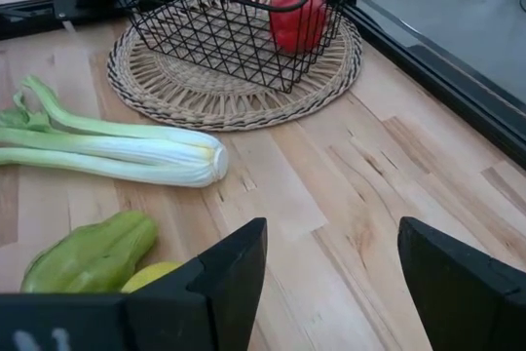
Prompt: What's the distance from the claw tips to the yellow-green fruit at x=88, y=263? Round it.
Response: 20 cm

